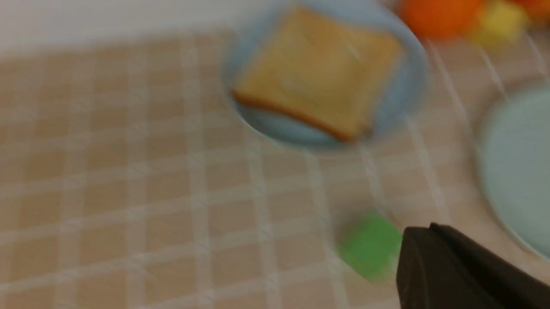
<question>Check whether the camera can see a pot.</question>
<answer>No.</answer>
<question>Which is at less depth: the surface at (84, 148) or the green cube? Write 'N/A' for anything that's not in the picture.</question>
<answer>The green cube.</answer>
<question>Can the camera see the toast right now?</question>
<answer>Yes.</answer>
